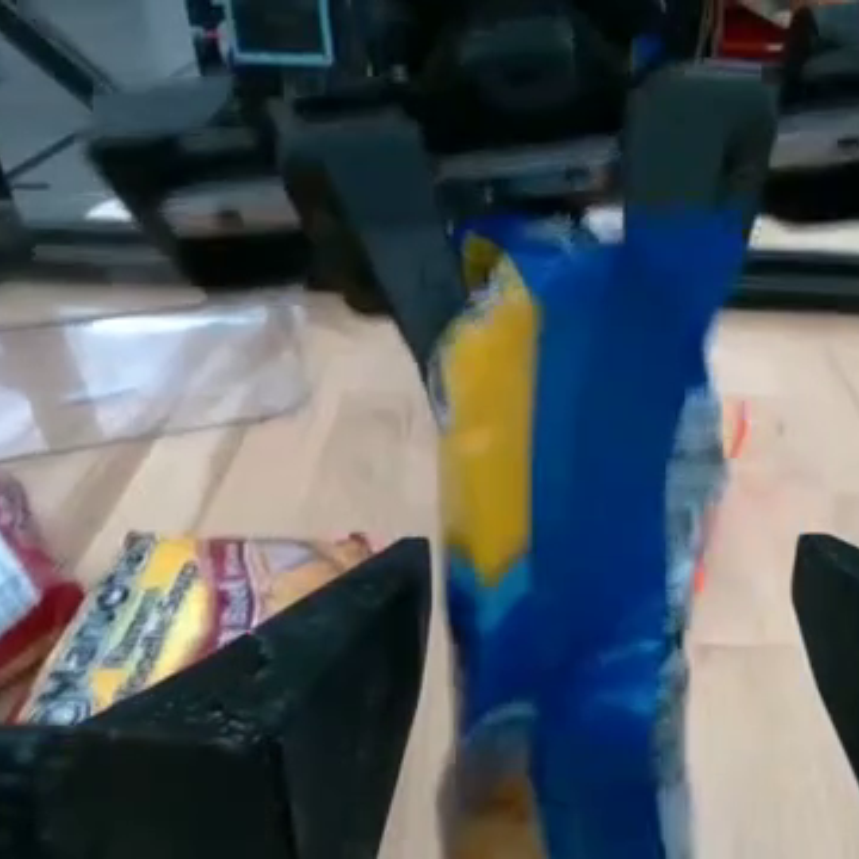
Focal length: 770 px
How much do I need to move up or down, in my own frame, to center the gripper on the packet seen at (189, 592)?
[A] 4.2 in up [B] 4.2 in down
Answer: [B]
Please estimate how far the packet seen at (189, 592) lies ahead of the gripper tips along its pointing axis.
[A] 6.3 in [B] 3.1 in
Answer: [A]
left or right of the gripper, the packet seen at (189, 592)?
[A] right [B] left
Answer: [B]
